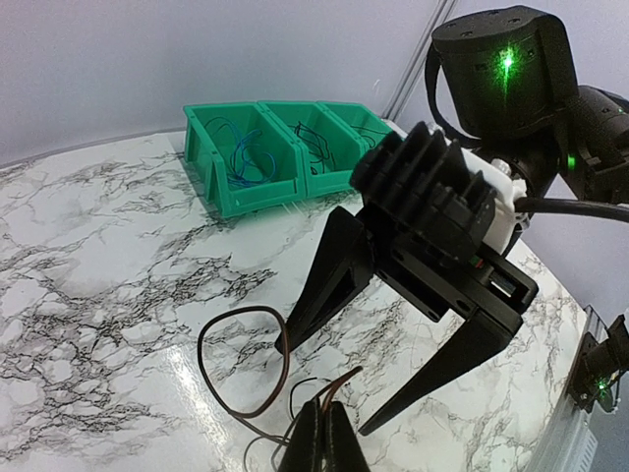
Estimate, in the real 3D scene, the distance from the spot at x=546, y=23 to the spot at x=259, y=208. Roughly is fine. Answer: 36cm.
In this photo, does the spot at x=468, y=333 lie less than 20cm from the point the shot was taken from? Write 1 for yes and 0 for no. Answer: 1
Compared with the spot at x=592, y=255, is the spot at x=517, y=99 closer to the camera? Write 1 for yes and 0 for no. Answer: 1
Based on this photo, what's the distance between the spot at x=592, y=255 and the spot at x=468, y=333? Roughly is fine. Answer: 70cm.
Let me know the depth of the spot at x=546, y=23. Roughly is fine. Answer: 11cm.
